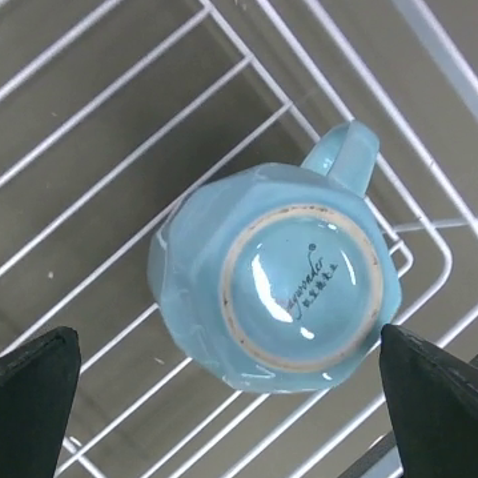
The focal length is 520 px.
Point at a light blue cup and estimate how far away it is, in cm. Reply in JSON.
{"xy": [274, 284], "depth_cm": 14.2}
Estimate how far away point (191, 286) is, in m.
0.15
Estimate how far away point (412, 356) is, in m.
0.12
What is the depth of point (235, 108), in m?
0.27
